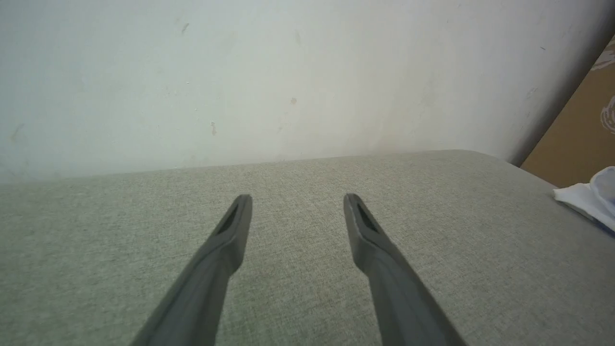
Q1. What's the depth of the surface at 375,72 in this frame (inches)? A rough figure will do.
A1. About 16in from the camera.

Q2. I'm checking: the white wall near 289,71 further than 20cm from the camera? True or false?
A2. true

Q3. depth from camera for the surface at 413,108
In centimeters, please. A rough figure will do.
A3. Somewhere near 51cm.

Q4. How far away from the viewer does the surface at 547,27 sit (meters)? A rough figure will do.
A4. Somewhere near 0.56m.

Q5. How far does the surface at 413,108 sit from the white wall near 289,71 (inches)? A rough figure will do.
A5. I get 12in.

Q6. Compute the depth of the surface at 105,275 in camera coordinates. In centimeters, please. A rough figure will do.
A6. Around 12cm.

